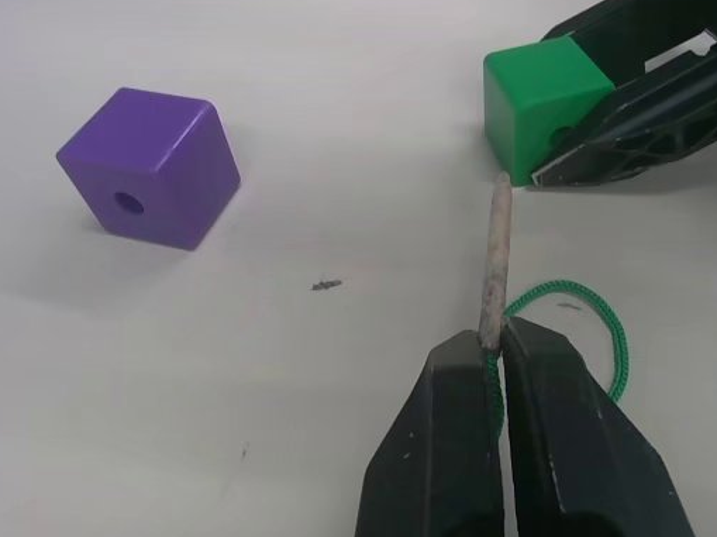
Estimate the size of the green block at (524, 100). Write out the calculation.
Real size ≈ 3.8 cm
Edge pixels: (489, 142), (575, 43)
Size in the image = √((575 − 489)² + (142 − 43)²) = 131 px
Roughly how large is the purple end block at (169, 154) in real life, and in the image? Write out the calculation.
Real size ≈ 4.7 cm
Edge pixels: (102, 224), (215, 108)
Size in the image = √((215 − 102)² + (224 − 108)²) = 162 px
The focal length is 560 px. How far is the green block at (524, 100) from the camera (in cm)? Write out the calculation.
Distance = focal length × real size / size in the image = 560 × 3.8 / 131 = 16.2 cm
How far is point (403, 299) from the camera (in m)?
0.144
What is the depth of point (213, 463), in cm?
12.0
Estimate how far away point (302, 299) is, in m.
0.147
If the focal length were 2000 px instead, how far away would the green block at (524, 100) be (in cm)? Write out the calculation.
Distance = focal length × real size / size in the image = 2000 × 3.8 / 131 = 58.0 cm
